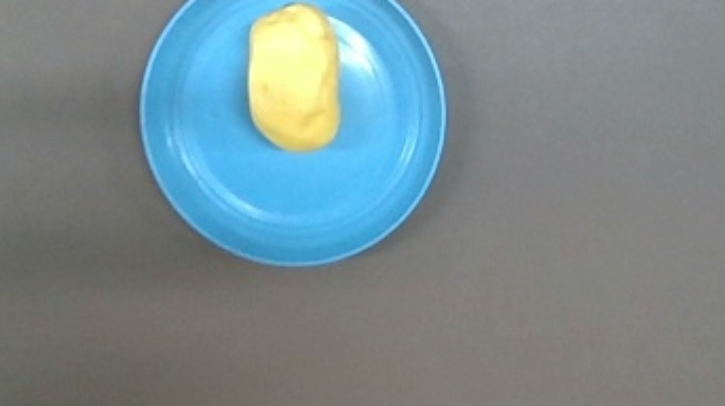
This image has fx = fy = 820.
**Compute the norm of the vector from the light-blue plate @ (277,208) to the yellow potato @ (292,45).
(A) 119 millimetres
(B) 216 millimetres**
(A) 119 millimetres

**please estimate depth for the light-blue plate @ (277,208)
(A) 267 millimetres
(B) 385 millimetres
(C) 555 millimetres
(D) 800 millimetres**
(C) 555 millimetres

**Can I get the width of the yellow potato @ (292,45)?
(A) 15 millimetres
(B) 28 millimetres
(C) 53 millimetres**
(C) 53 millimetres

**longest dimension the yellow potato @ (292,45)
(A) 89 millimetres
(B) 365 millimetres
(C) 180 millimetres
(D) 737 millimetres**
(A) 89 millimetres

